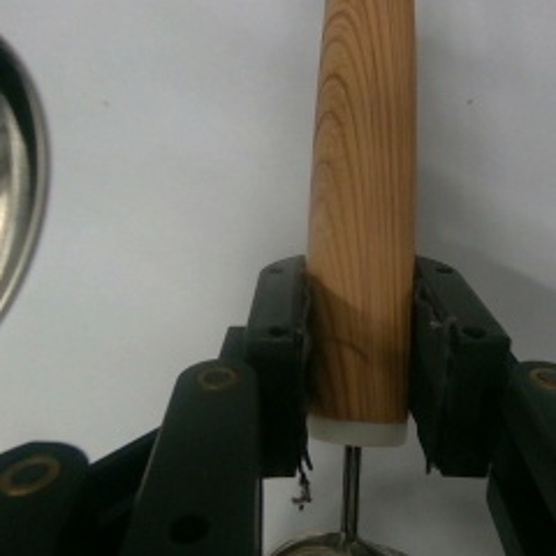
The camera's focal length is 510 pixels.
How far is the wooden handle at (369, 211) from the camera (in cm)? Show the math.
True span ≈ 1.9 cm
Endpoints: (312, 210), (414, 212)
Apparent span = √((414 − 312)² + (212 − 210)²) = 102 px
Depth = focal length × true span / apparent span = 510 × 1.9 / 102 = 9.5 cm
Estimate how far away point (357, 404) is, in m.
0.088
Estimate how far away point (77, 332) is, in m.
0.144
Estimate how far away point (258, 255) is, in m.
0.138
